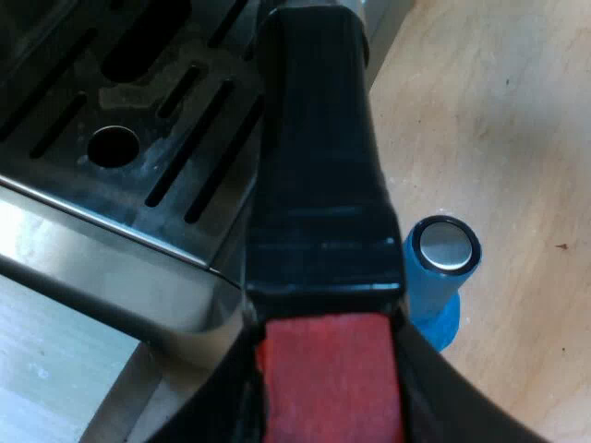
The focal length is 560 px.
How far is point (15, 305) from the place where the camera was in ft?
0.609

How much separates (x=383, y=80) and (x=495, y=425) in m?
0.263

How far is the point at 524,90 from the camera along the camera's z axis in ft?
1.042

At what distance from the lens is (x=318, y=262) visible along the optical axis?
3.45 inches

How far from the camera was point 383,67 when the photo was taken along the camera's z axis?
317mm

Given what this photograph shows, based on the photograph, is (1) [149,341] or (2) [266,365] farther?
(1) [149,341]

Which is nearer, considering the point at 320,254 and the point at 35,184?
the point at 320,254

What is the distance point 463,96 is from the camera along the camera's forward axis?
0.312 metres

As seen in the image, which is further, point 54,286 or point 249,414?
point 54,286

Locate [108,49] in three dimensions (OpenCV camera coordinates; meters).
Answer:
(-0.080, -0.077, 0.232)

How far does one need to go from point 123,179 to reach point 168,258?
0.117ft

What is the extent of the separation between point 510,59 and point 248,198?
205 mm

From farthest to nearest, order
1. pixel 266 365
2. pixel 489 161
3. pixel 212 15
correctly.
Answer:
pixel 489 161
pixel 212 15
pixel 266 365

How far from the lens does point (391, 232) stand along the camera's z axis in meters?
0.093

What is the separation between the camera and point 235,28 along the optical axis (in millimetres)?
245

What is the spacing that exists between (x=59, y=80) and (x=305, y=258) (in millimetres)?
177

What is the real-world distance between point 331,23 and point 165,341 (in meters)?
0.129

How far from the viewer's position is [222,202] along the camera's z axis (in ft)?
0.672

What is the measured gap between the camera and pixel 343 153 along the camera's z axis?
101 mm

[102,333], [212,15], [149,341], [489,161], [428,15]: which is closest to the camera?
[102,333]

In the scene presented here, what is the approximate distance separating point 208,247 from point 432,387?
0.406ft

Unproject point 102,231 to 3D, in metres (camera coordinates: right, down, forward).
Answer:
(-0.070, -0.002, 0.197)

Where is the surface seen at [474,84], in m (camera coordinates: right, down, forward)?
(0.096, -0.085, 0.317)
